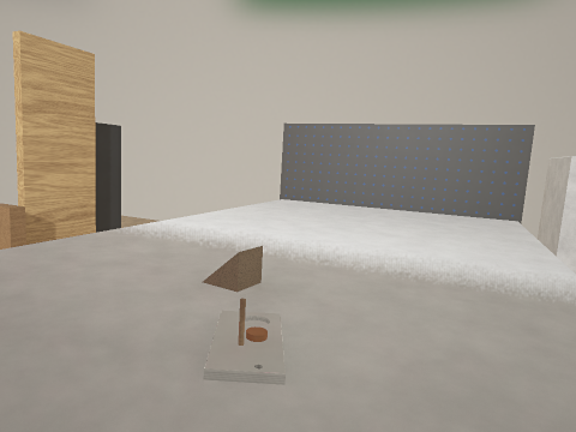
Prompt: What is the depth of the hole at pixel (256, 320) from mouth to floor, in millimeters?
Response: 5

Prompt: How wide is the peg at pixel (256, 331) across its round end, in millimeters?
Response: 21

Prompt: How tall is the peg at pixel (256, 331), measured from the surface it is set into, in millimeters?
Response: 6

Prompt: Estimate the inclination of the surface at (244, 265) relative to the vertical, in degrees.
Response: 0

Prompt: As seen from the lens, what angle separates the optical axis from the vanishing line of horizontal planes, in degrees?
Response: 8

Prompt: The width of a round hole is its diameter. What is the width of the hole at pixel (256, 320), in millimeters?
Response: 30

